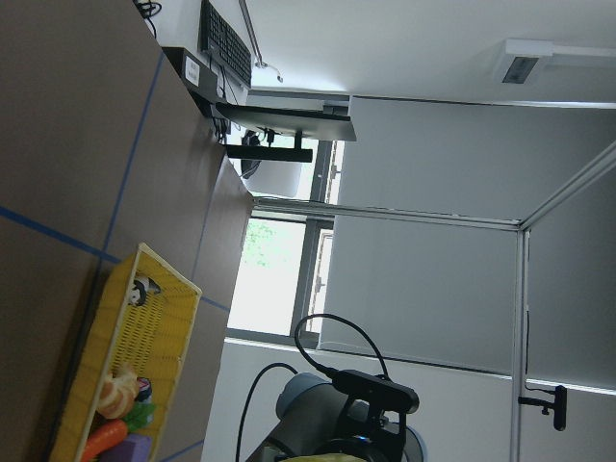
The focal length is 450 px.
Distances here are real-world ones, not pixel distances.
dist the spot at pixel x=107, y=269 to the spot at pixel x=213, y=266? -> 50.8 centimetres
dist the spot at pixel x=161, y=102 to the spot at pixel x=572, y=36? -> 241.2 centimetres
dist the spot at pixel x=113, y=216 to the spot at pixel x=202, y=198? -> 38.1 centimetres
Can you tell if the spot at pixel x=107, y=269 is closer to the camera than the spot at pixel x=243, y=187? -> yes
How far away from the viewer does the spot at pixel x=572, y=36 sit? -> 236.8 centimetres
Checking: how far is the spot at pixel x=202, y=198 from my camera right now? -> 110.1 centimetres
